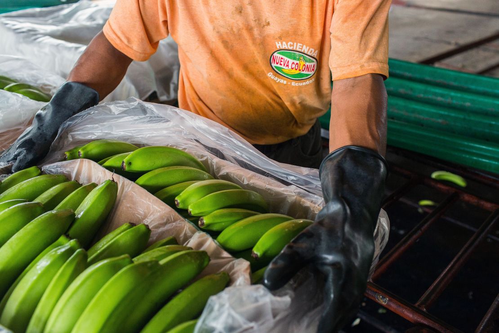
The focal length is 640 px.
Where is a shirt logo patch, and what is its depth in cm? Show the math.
Location: (293, 64)
Opposite edges: (270, 59), (316, 69)
Size in pixels = √((316 − 270)² + (69 − 59)²) = 47 px
True size ≈ 10.6 cm
Depth = focal length × true size / size in pixels = 640 × 10.6 / 47 = 144.3 cm
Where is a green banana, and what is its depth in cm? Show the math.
Location: (159, 159)
Opposite edges: (123, 159), (197, 159)
Size in pixels = 197 − 123 = 74 px
True size ≈ 14.3 cm
Depth = focal length × true size / size in pixels = 640 × 14.3 / 74 = 123.7 cm
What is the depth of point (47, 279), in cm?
97.3
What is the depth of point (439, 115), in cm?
196.1
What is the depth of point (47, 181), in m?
1.22
